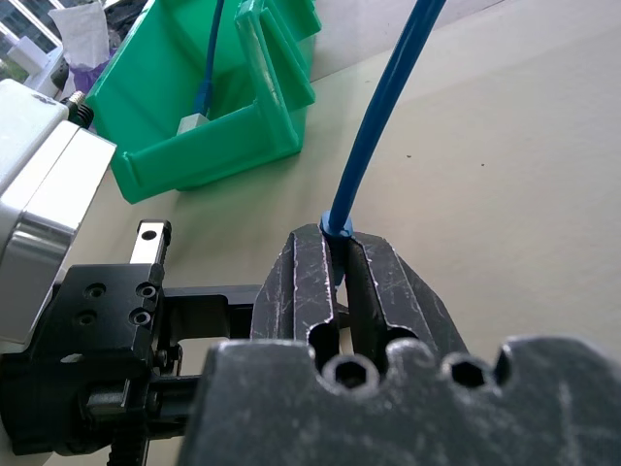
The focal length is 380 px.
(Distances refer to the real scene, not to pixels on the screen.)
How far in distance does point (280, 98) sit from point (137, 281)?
125 millimetres

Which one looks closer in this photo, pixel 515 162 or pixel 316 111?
pixel 515 162

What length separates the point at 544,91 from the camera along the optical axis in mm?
165

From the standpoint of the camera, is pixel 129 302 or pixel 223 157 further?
pixel 223 157

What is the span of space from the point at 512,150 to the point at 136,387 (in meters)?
0.16

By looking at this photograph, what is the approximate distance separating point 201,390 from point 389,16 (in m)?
0.28

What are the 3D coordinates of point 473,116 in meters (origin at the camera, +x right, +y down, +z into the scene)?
(0.077, -0.053, 0.177)

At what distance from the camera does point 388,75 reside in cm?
7.6

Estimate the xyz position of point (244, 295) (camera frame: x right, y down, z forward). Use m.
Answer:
(-0.023, 0.024, 0.142)

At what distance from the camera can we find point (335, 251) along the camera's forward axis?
0.318 feet

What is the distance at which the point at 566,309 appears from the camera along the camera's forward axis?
0.12 m

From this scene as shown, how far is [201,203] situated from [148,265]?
0.13m

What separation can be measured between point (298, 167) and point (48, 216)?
15.3 centimetres

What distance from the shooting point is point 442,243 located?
0.15m

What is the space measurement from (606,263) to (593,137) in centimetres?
5.4

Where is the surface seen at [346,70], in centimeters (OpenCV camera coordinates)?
(2.7, -10.5, 25.1)

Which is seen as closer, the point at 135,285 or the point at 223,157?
the point at 135,285

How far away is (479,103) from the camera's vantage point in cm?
17.9

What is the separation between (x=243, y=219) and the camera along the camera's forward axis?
8.59 inches

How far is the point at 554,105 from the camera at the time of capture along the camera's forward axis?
158mm

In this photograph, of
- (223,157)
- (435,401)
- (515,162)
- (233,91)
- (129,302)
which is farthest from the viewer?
(233,91)

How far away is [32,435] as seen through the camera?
0.10 meters

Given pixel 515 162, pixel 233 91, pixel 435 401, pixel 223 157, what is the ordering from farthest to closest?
pixel 233 91
pixel 223 157
pixel 515 162
pixel 435 401
